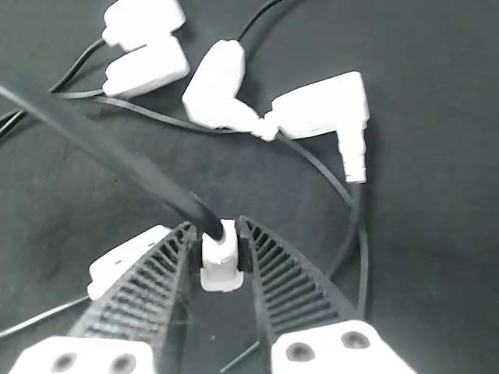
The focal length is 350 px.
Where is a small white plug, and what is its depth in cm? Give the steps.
Position in the image: (221, 276)
Edge pixels: (202, 255), (238, 255)
Size in the image = 238 − 202 = 36 px
Real size ≈ 1.2 cm
Distance from the camera = focal length × real size ÷ size in the image = 350 × 1.2 ÷ 36 = 11.7 cm
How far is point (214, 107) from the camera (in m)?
0.21
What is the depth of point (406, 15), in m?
0.24
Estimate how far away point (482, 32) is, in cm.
22.4
